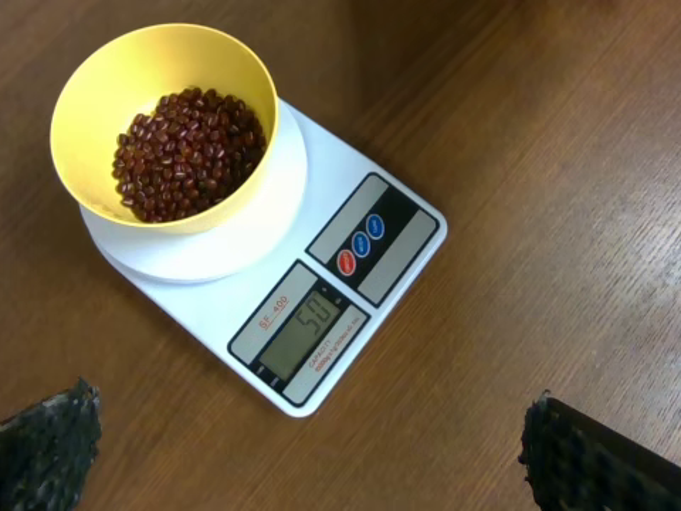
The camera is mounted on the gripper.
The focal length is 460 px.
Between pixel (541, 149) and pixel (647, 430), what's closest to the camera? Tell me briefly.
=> pixel (647, 430)
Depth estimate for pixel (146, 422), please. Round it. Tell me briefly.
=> Close to 11 inches.
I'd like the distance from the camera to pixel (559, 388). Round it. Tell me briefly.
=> 11 inches.
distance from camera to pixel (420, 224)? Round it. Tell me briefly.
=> Roughly 11 inches from the viewpoint.
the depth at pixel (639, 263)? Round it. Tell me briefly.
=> 12 inches, roughly.
